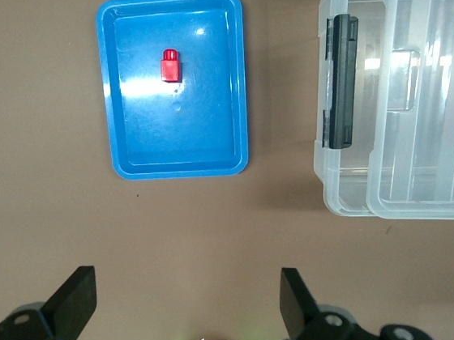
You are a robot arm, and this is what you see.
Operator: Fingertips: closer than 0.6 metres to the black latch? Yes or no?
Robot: Yes.
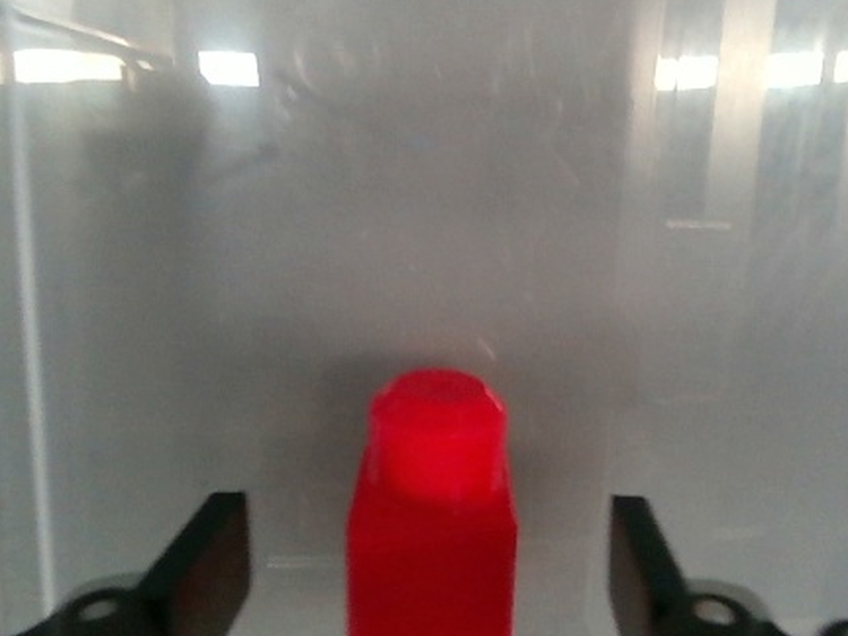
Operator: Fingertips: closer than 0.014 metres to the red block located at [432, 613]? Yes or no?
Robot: No.
